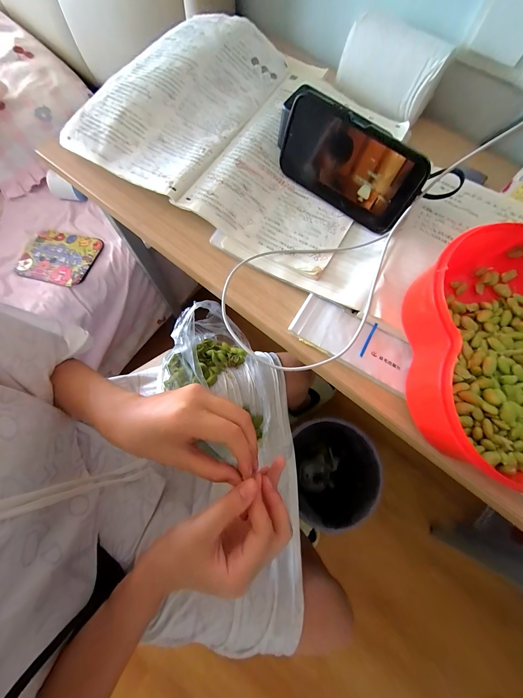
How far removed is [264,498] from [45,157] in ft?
1.690

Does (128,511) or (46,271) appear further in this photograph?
(46,271)

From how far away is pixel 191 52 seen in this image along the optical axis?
35.4cm

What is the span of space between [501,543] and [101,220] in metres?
1.412

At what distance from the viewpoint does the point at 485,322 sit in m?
0.257

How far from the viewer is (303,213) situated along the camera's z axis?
32.7 centimetres

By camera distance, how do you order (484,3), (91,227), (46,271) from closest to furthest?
(484,3) < (46,271) < (91,227)

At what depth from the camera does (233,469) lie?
8.63 inches

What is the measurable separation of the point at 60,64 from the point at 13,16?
220 millimetres

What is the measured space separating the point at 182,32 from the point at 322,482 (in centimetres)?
104.4

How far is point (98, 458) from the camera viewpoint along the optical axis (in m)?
0.357

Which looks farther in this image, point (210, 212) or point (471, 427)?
point (210, 212)

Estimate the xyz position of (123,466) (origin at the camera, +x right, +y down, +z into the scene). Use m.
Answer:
(-0.204, 0.173, 0.379)

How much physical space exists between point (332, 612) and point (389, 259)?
20.81 inches

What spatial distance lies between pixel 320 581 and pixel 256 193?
621mm

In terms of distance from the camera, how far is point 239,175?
0.325 meters

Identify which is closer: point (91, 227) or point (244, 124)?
point (244, 124)

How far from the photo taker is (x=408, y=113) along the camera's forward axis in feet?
1.185

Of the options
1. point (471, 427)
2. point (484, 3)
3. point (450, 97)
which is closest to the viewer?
point (471, 427)

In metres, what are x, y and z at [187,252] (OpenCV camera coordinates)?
(-0.091, -0.119, 0.318)

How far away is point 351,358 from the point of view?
0.273m

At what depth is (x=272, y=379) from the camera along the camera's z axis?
18.99 inches

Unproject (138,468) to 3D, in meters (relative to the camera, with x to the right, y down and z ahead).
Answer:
(-0.193, 0.188, 0.404)
